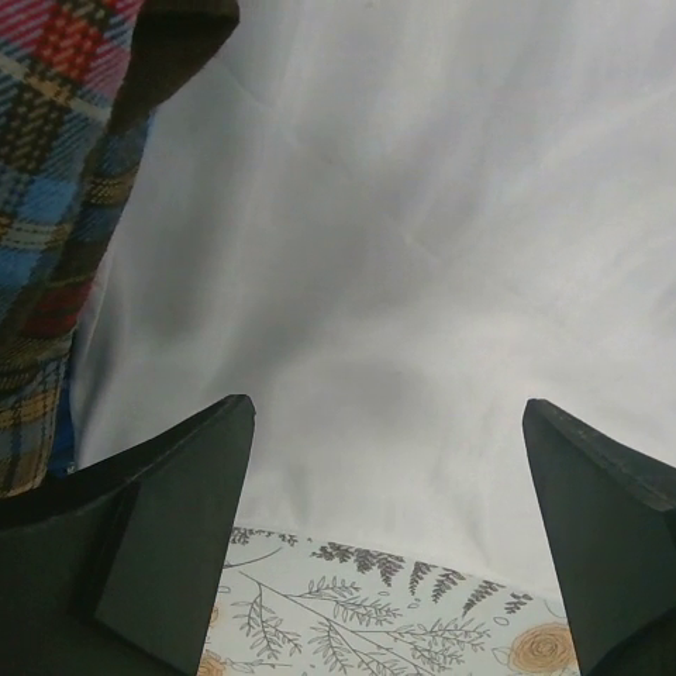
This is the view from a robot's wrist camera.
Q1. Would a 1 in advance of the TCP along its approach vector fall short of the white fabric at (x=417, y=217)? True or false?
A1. true

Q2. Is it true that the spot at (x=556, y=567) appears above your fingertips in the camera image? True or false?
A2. false

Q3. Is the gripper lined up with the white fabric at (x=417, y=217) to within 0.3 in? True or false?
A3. false

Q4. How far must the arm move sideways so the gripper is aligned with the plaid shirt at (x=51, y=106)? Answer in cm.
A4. 4.3 cm to the left

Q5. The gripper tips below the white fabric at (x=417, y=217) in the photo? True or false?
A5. true

